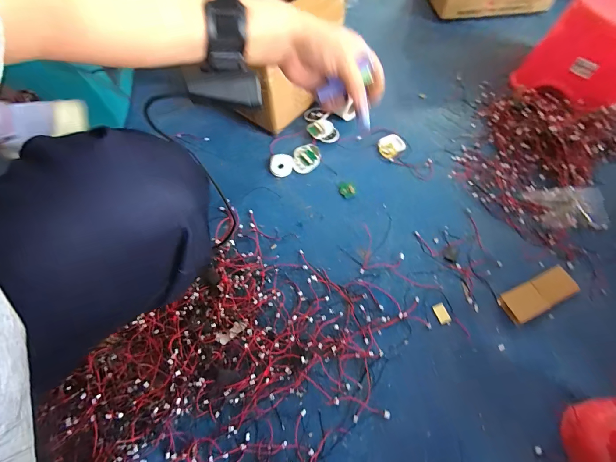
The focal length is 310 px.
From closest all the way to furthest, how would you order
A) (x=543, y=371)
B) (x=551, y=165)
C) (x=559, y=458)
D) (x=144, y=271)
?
1. (x=144, y=271)
2. (x=559, y=458)
3. (x=543, y=371)
4. (x=551, y=165)

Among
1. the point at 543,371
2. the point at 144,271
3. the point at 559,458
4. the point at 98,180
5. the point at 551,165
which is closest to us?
the point at 98,180

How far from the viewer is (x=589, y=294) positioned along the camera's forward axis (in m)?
0.561

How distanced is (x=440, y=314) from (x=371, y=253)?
16.2cm

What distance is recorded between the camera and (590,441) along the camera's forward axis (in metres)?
0.424

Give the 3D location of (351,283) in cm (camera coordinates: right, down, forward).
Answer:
(8.2, 9.8, 57.9)

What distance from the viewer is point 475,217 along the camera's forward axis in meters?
0.640

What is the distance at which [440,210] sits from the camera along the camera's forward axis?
0.649m

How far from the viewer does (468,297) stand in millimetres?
559

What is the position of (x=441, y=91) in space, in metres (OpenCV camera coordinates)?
(0.354, -0.368, 0.815)

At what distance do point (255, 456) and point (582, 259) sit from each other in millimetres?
674

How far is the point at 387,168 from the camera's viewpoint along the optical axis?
2.310 ft

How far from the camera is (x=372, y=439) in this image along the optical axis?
464mm

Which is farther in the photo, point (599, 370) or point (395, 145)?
point (395, 145)

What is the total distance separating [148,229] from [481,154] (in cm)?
72.6

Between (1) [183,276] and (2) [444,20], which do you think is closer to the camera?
(1) [183,276]

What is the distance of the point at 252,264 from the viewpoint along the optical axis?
592 millimetres

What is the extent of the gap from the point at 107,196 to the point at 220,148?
543 millimetres

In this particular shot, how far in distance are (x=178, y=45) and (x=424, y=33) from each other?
2.991 ft

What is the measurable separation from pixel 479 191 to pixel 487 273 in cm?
18.8

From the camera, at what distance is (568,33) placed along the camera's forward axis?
2.362 feet

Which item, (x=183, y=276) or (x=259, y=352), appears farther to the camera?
(x=259, y=352)

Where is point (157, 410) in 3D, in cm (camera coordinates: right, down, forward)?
(-23.3, 27.9, 47.7)
